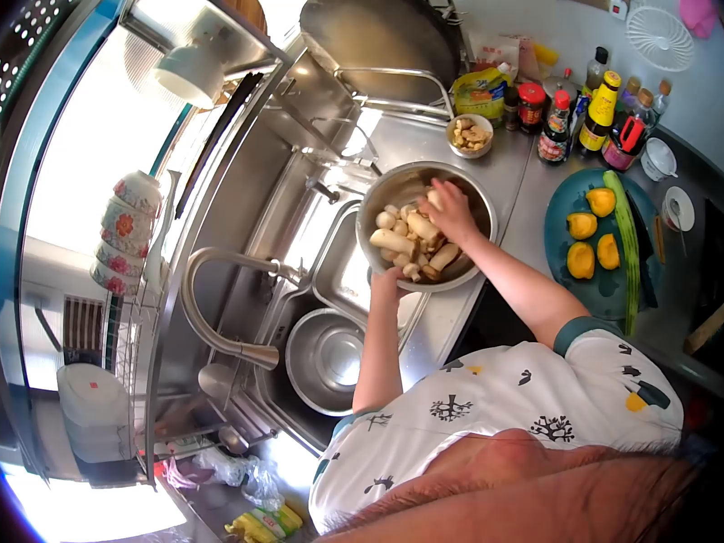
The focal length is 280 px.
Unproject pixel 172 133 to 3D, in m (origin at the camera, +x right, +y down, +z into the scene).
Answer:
(-0.386, -0.269, 0.413)

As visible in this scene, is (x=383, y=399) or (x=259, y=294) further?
(x=259, y=294)

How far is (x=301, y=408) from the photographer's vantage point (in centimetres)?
87.3

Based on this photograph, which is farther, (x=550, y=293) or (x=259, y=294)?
(x=259, y=294)

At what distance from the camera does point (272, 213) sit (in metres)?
0.746

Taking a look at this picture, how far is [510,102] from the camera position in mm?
484

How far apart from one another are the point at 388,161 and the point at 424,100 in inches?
8.36

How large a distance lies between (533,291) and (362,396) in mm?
330

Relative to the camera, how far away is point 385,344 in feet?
1.558

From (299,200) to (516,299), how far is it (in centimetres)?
68.9

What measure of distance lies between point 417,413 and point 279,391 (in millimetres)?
735

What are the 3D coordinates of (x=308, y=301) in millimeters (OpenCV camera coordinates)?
(-185, 107, 959)

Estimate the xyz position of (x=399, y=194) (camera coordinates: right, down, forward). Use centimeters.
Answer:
(8.5, -17.4, 61.2)

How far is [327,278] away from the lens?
853 mm

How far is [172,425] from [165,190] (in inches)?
28.69

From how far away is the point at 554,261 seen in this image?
0.495 meters

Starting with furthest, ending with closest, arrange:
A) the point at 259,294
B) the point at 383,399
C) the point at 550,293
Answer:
the point at 259,294
the point at 383,399
the point at 550,293

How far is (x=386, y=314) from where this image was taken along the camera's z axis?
484 mm

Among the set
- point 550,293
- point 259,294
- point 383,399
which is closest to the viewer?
point 550,293

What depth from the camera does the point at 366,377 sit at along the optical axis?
46.3cm

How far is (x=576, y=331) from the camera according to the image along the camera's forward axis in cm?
25.6

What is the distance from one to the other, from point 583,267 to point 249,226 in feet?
2.728
